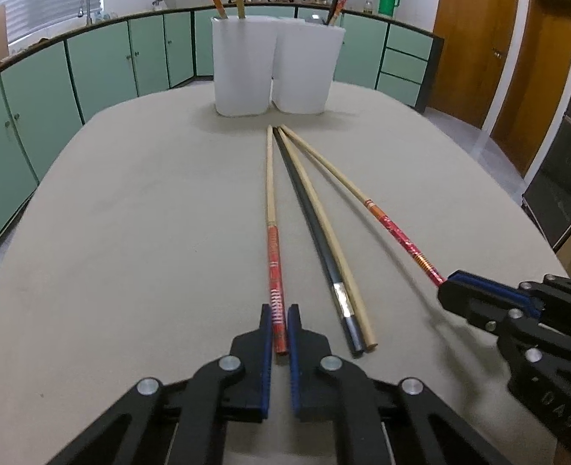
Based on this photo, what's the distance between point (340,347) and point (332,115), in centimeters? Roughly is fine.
29

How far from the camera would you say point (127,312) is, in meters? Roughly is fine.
0.12

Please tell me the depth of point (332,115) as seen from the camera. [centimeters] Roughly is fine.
31

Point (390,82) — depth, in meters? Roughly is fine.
1.80

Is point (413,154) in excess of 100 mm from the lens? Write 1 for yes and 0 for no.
1

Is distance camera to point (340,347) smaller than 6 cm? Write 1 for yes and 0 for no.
0

